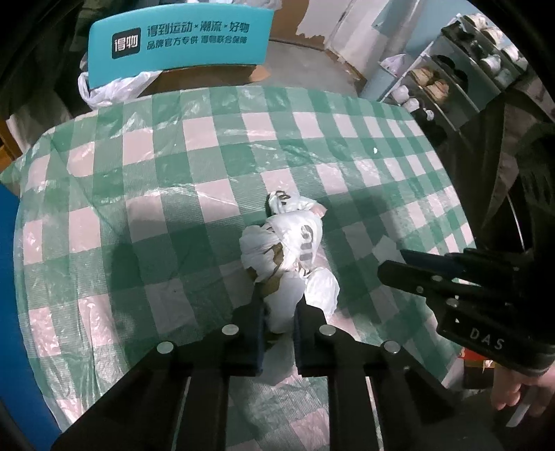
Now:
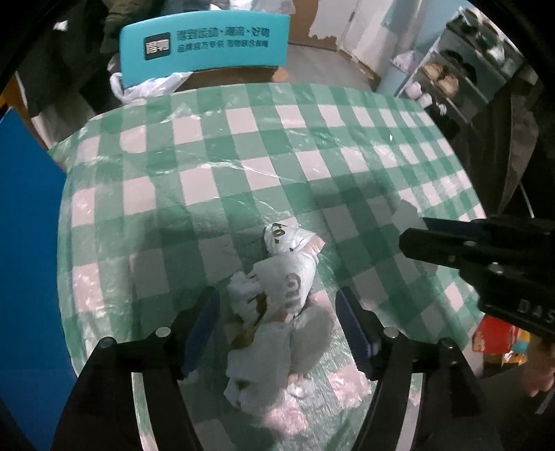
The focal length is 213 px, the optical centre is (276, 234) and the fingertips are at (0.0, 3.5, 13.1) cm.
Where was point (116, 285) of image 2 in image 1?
[69, 332]
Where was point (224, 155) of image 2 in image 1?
[176, 179]
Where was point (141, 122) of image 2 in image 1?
[90, 137]
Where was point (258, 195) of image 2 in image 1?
[213, 229]
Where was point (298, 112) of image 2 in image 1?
[268, 121]
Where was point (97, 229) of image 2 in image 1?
[46, 269]
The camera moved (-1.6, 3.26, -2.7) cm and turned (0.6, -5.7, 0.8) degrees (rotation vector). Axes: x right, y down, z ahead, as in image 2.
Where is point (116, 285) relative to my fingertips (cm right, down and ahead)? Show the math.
Match in image 1: (69, 332)
Lens distortion: too large to triangulate
Depth ≈ 12.0 cm
Right of the camera ≈ -11.7 cm
Down from the camera ≈ 3.8 cm
Offset = (right, down, depth) - fingertips = (-11.7, 3.8, 12.0) - (0.0, 3.5, 13.1) = (-11.7, 0.3, -1.1) cm
If I closed now, would that point be between the fingertips? no
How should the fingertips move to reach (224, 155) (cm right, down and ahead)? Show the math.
Match in image 1: (176, 179)
Lens distortion: noticeable, but triangulation still works here
Without the rotation = (176, 179) rotated by (-0.6, 5.7, -0.8) degrees = (200, 185)
Disparity in y = 185 - 155 = 30 px
Pixels from centre = 185 - 234 = -49 px
Depth = (focal length × move down - pixels from centre × move ahead) / disparity = (213 × 3.26 - (-49) × (-2.7)) / 30 = (694.38 - 132.3) / 30 = 562.08 / 30 = 18.7 cm
Right of the camera ≈ -4.9 cm
Down from the camera ≈ -7.4 cm
Offset = (right, down, depth) - fingertips = (-4.9, -7.4, 18.7) - (0.0, 3.5, 13.1) = (-4.9, -10.9, 5.6) cm
If I closed now, would that point be between the fingertips? no
